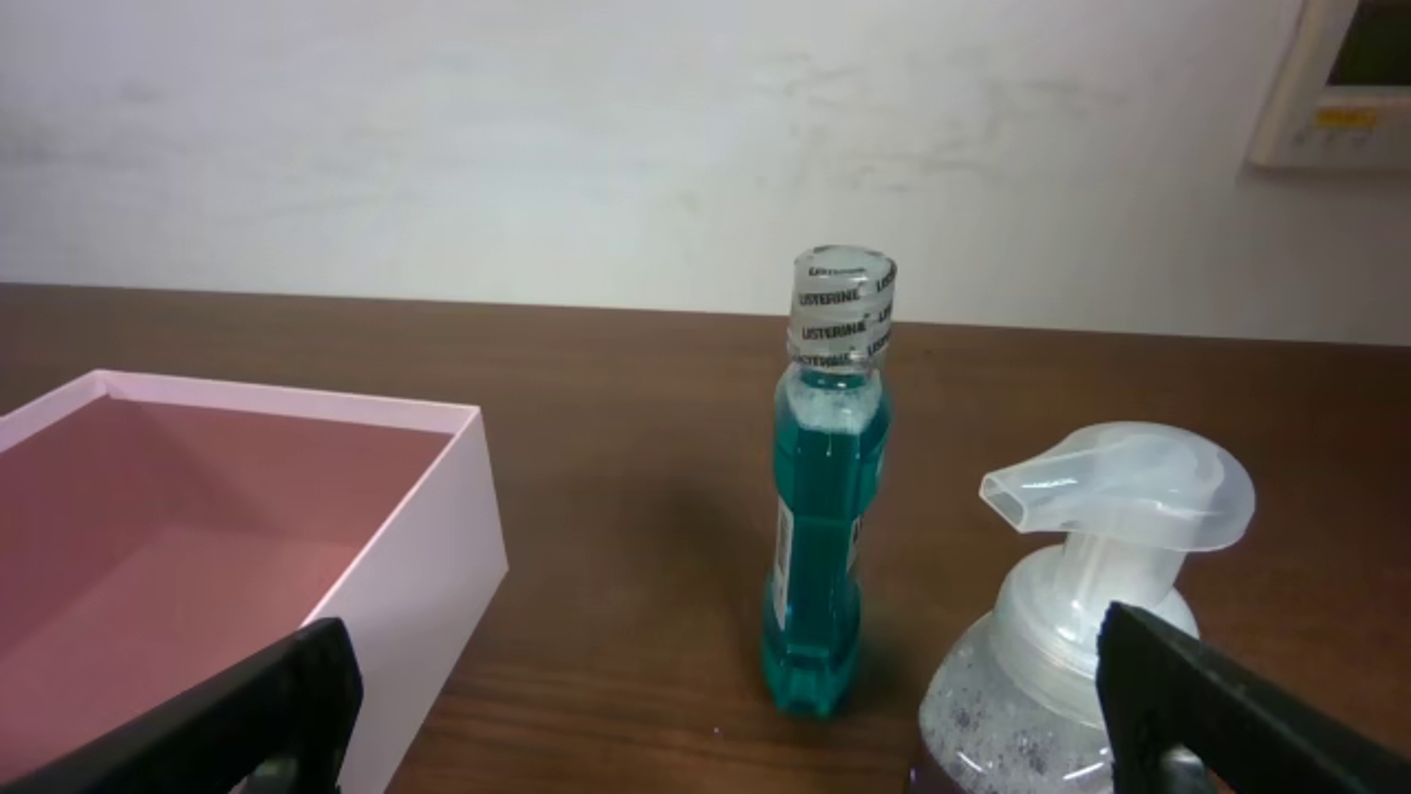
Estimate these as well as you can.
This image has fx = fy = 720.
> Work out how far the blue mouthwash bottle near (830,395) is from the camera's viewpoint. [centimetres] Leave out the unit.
22
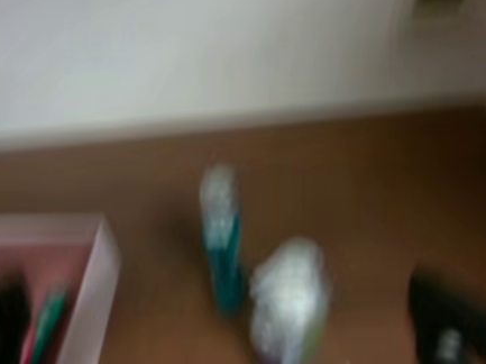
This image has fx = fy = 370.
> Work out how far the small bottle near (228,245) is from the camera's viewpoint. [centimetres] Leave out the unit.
36
